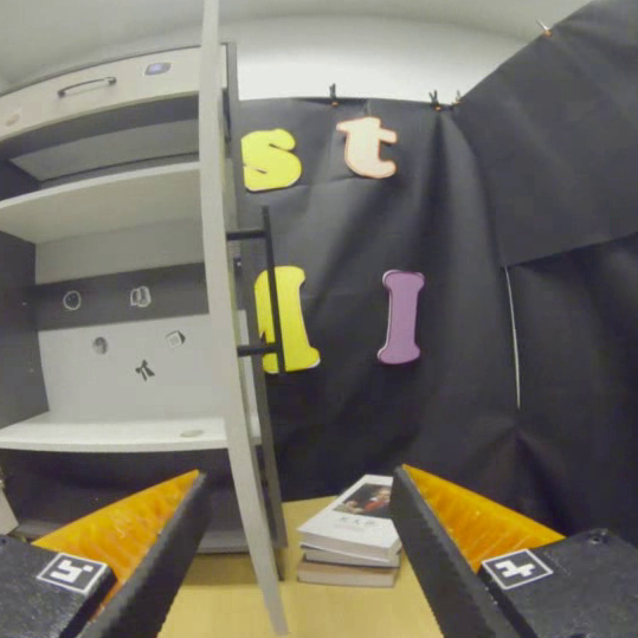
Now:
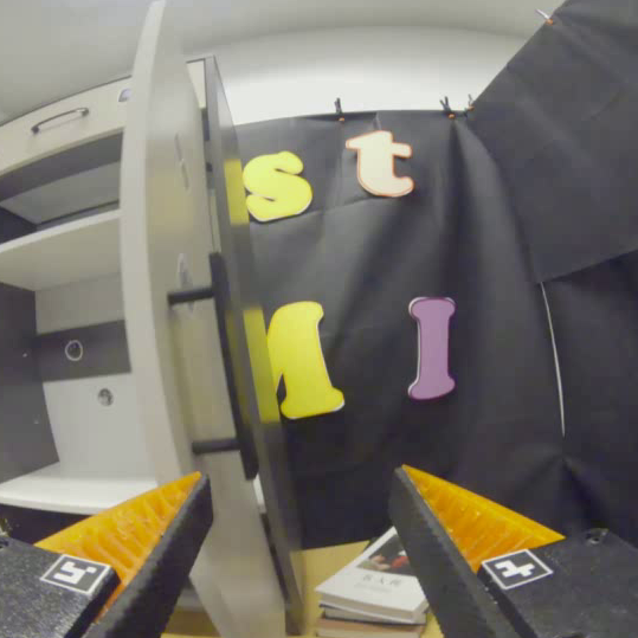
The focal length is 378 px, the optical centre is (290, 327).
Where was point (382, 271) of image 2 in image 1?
[361, 244]
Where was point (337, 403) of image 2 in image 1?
[314, 361]
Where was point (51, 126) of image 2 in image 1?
[77, 91]
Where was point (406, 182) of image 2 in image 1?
[389, 166]
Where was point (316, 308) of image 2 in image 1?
[298, 273]
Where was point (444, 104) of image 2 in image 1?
[432, 97]
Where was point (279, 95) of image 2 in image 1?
[277, 75]
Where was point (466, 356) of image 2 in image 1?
[432, 328]
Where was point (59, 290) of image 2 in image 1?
[61, 243]
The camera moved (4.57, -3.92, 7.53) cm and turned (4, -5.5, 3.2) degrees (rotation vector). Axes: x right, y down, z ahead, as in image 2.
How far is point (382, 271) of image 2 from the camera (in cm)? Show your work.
Same point in image 1: (361, 244)
Lens distortion: too large to triangulate
Depth ≈ 91.2 cm
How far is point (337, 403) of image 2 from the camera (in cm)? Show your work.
Same point in image 1: (314, 361)
Lens distortion: too large to triangulate
Depth ≈ 86.5 cm
